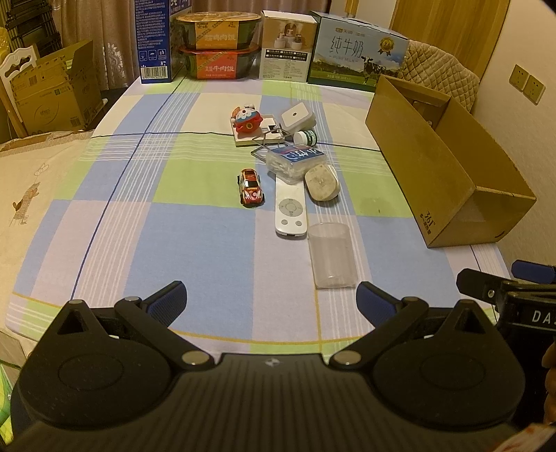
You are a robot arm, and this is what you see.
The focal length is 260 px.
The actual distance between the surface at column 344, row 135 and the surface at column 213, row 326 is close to 42.8cm.
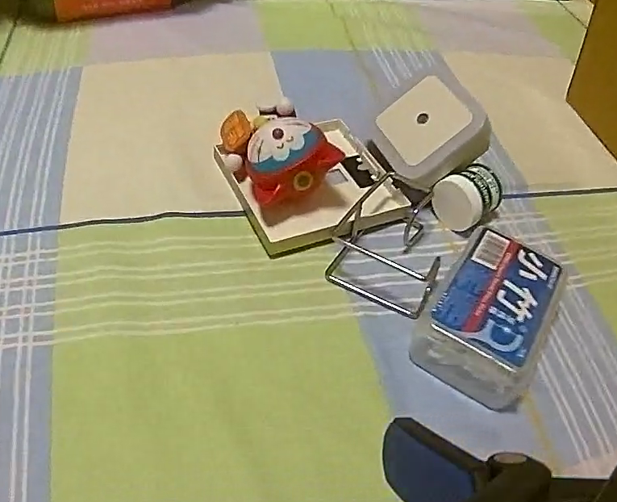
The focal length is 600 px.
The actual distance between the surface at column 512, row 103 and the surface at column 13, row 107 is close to 37.2cm.
